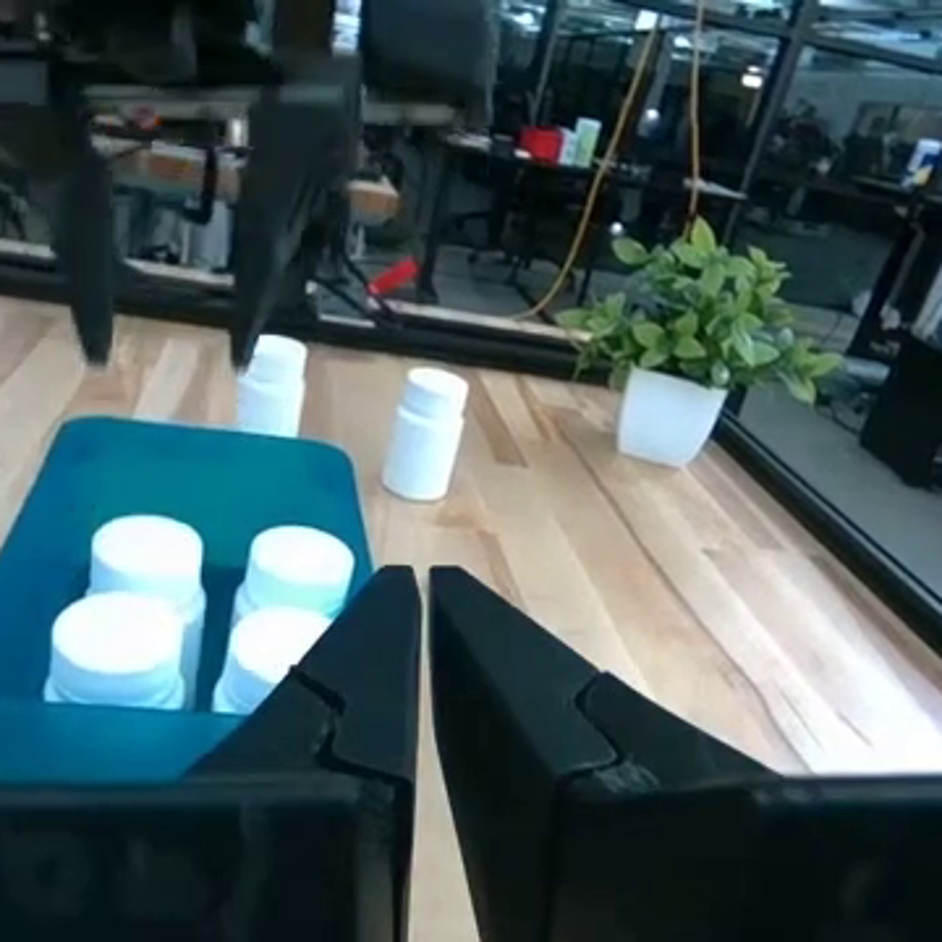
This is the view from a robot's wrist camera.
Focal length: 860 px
- Which half of a mirrored copy of this photo contains the white pot near column 668, row 409, right or left?
(a) left
(b) right
- (a)
- After spinning the image half a turn, is the white pot near column 668, row 409 on the left-hand side?
(a) no
(b) yes
- (b)
